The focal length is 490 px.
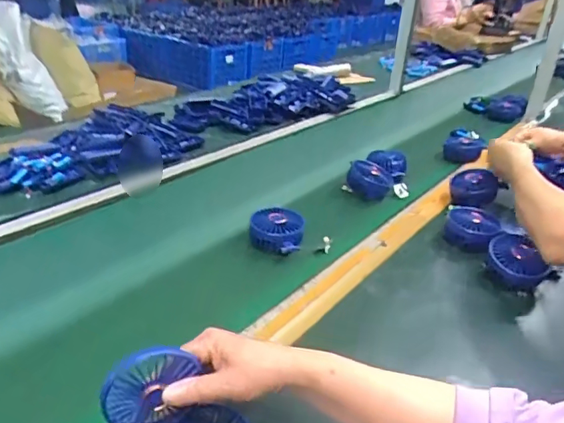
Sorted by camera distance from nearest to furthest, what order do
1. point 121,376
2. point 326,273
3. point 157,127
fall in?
point 121,376 → point 326,273 → point 157,127

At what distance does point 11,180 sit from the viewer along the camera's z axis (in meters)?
0.878

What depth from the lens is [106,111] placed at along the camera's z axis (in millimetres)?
1141

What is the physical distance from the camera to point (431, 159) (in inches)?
44.13

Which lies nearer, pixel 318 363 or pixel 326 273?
pixel 318 363

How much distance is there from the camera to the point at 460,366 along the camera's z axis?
0.684 m

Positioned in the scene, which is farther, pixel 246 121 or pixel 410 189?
pixel 246 121

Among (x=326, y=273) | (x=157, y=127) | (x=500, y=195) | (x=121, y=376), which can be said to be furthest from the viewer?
(x=157, y=127)

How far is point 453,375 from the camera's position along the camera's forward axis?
0.686 metres

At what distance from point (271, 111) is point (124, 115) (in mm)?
378

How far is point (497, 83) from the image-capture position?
2192 millimetres

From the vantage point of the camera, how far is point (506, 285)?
726 mm

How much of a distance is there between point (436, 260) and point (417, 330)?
123 mm

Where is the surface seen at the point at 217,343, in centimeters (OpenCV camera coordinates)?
(-5.7, 11.7, 43.1)

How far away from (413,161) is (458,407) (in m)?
0.681

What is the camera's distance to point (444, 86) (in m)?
1.777

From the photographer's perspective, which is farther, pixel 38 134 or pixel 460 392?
pixel 38 134

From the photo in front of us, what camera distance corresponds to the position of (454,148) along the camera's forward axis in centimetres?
111.6

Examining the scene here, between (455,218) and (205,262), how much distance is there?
407 millimetres

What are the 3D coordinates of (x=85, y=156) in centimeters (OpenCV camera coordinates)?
(-38.4, -10.8, 96.1)

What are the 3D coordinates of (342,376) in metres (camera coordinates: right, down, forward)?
(0.053, 0.145, 0.427)

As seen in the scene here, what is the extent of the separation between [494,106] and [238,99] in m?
0.780

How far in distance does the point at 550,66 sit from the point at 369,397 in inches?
57.43
